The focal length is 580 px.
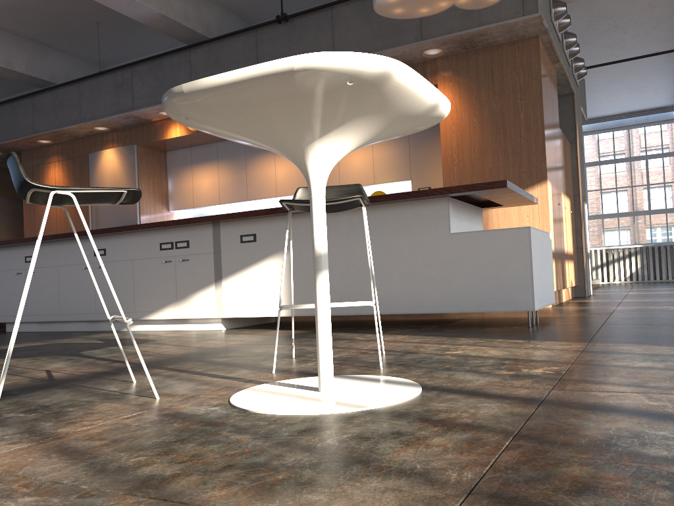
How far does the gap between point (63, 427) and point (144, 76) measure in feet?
22.6

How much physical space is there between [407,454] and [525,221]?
498 centimetres

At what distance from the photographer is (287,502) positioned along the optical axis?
97 centimetres

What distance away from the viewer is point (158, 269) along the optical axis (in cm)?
522

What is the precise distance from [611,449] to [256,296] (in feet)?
12.6

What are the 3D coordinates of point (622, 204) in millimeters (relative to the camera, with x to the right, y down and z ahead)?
(6235, -1463, 13952)

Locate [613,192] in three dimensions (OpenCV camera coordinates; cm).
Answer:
(605, -176, 1404)

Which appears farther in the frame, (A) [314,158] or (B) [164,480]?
(A) [314,158]

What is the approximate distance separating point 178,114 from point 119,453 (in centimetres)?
101

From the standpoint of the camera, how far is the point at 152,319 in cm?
526

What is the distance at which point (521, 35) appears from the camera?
5.79 m

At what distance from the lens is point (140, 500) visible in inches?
39.9

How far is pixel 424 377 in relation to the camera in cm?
211

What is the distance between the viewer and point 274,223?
468 cm

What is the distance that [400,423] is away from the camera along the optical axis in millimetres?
1455

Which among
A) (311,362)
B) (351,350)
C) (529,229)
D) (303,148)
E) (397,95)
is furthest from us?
(529,229)

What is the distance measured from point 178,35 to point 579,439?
285 inches

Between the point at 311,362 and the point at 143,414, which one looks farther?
the point at 311,362

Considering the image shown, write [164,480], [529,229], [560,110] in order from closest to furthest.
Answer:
[164,480] < [529,229] < [560,110]

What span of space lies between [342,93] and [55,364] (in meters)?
2.40

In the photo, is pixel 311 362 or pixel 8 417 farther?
pixel 311 362

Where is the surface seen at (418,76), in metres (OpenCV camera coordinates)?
(0.16, -0.54, 1.66)

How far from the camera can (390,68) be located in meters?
1.54
